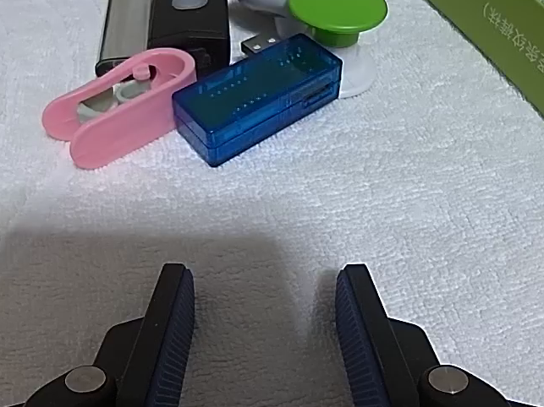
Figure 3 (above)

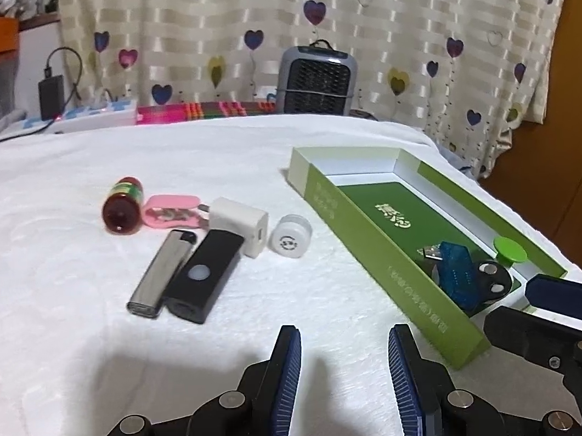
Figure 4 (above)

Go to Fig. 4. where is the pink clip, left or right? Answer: left
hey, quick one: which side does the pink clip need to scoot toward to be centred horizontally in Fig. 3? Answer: right
